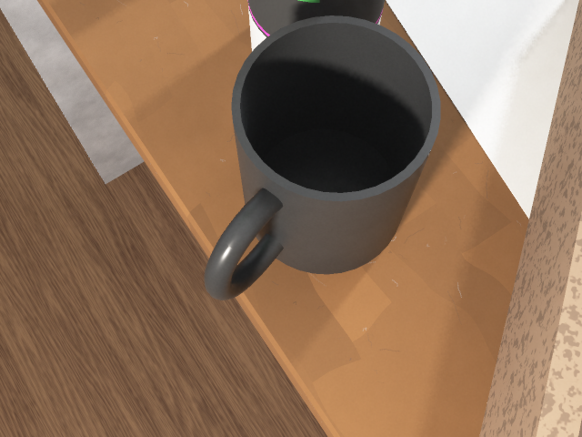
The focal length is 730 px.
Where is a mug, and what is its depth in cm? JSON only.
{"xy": [324, 137], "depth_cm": 33.8}
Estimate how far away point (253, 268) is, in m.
0.293
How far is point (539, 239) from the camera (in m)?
0.297
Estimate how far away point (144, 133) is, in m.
0.343
